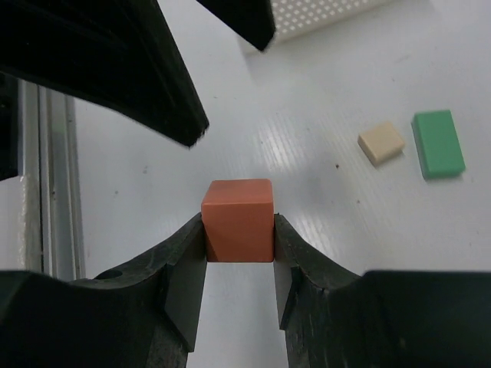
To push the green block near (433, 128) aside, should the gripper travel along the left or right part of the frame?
right
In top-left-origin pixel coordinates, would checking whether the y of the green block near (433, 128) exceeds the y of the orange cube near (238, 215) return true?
no
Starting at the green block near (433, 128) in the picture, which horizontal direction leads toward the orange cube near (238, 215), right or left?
left
